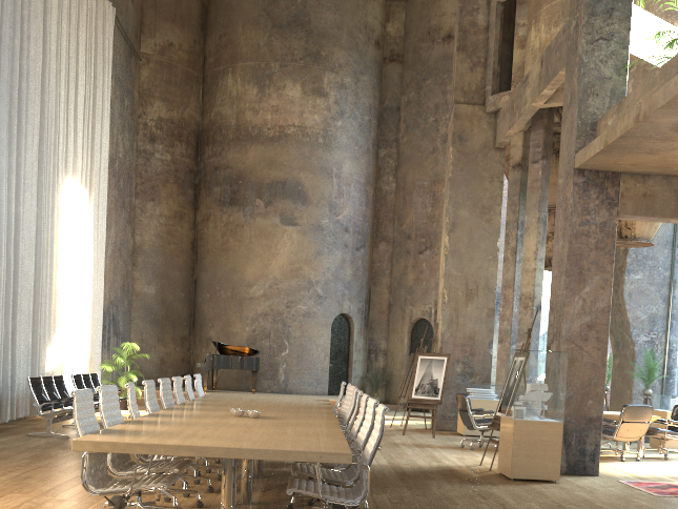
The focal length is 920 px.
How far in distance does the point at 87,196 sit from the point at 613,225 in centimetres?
1146

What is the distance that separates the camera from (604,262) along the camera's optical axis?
38.4 ft

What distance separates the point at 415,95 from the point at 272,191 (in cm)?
502

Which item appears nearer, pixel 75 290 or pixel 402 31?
pixel 75 290

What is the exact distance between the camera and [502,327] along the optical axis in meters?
19.6

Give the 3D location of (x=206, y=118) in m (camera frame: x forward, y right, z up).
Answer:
(26.79, -3.62, 3.64)

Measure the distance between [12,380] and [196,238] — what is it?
12512 millimetres

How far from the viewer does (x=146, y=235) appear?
83.5 ft

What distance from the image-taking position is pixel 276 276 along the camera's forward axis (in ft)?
82.1

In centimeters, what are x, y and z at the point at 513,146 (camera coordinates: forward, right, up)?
(2010, 369, 223)

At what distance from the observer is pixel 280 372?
24734 millimetres

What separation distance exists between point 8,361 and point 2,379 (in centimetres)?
29

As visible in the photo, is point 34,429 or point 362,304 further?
point 362,304

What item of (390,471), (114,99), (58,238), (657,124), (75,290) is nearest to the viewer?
(657,124)

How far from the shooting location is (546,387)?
89.7 ft

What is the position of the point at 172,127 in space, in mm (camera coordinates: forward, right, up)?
(26203, -4443, 3304)

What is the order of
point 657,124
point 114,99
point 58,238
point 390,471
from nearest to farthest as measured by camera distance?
point 657,124
point 390,471
point 58,238
point 114,99

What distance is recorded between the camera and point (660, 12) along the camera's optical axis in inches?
590

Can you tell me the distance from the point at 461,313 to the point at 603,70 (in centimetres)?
747

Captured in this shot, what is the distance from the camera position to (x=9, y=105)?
48.5 feet

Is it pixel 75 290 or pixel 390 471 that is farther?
pixel 75 290

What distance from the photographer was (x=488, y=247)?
737 inches

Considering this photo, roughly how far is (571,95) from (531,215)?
5944mm
